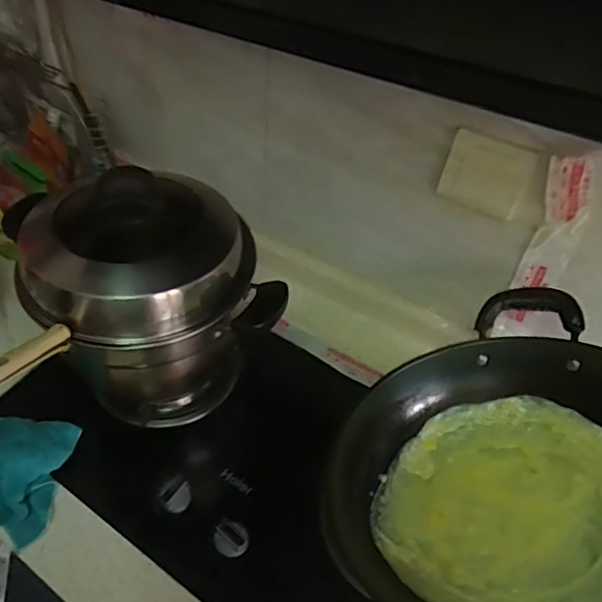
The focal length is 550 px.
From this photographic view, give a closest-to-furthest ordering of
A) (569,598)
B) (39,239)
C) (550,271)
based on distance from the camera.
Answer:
(569,598), (39,239), (550,271)

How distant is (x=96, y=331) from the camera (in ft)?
1.928

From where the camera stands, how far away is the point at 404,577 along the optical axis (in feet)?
1.869

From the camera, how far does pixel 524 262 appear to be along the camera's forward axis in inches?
28.51

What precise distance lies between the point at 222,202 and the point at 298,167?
9.07 inches

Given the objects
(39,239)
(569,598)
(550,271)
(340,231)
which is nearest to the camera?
(569,598)

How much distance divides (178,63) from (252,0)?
11.83 inches

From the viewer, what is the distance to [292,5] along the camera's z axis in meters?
1.033

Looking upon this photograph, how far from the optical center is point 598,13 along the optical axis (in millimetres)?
818

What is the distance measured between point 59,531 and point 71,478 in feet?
0.939

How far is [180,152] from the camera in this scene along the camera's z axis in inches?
35.76

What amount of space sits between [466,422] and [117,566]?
456 millimetres

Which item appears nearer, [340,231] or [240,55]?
[240,55]

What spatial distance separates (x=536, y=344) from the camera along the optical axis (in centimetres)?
66.8

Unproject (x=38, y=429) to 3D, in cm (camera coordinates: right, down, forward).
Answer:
(-35.4, 17.1, 67.9)

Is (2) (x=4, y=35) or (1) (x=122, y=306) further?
(2) (x=4, y=35)

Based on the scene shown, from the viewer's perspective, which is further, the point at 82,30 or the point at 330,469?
the point at 82,30

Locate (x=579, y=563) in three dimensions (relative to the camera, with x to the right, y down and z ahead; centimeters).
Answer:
(26.4, 25.7, 56.2)

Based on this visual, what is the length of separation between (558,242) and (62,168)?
81.8 cm

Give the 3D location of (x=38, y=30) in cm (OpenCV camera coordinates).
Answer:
(-42.6, -43.0, 88.5)

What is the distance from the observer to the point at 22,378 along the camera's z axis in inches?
30.33

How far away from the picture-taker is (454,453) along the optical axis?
0.676 metres

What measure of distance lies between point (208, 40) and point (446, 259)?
0.433 meters
